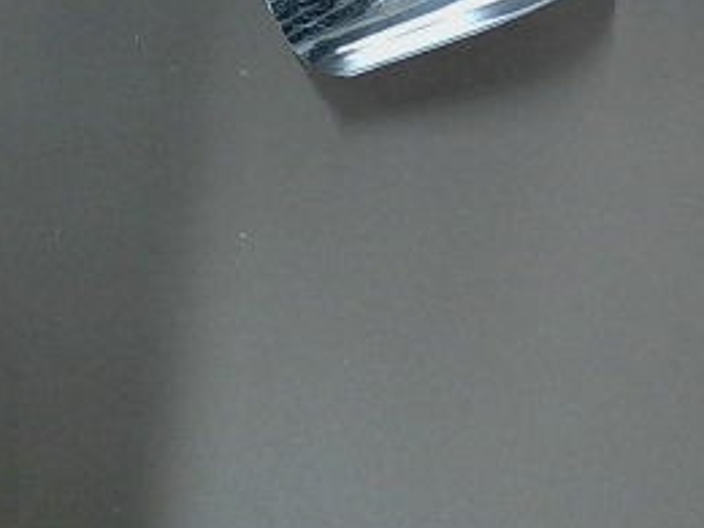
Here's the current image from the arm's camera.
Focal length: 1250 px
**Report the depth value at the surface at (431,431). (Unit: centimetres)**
48.1 centimetres

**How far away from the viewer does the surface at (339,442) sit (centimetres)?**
48.2 centimetres

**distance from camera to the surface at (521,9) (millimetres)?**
444 millimetres

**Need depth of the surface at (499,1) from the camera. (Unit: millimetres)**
449 millimetres

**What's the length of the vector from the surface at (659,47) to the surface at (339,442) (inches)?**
7.7 inches

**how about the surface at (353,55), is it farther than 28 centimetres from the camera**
yep

